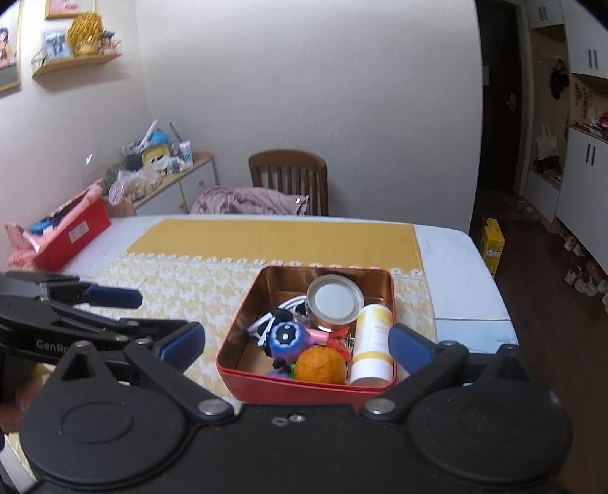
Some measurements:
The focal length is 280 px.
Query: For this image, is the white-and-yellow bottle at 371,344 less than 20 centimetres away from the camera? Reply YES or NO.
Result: NO
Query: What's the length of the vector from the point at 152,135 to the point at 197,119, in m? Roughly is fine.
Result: 0.25
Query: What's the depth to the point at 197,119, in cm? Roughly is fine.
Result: 123
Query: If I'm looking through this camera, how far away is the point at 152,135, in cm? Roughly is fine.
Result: 118
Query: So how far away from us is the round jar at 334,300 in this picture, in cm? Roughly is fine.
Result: 36
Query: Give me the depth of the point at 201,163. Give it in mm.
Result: 1248
